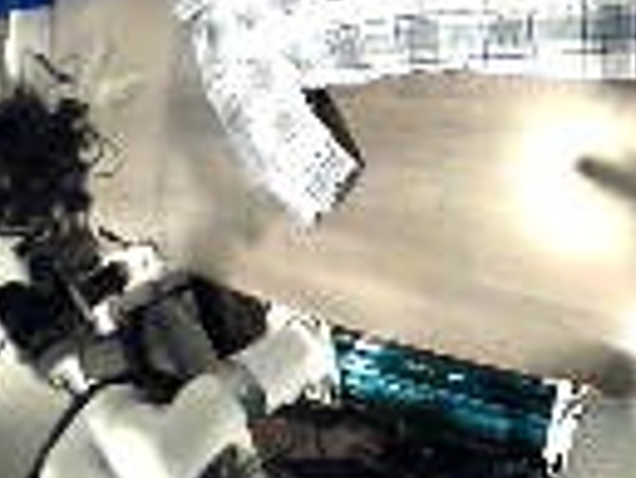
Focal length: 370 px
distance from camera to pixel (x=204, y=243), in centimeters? Approximately 53.6 centimeters.
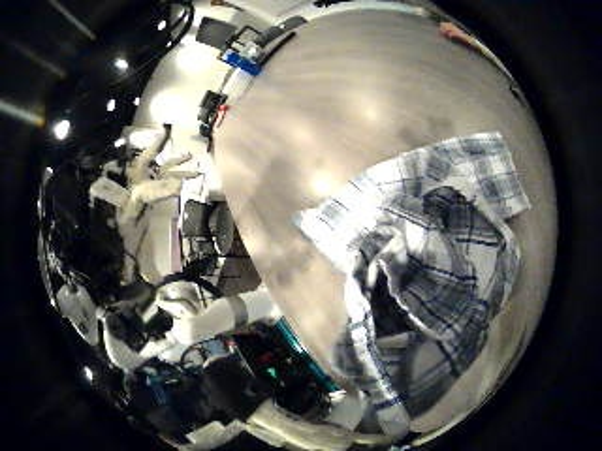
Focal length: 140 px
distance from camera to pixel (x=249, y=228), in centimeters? Approximately 41.3 centimeters.
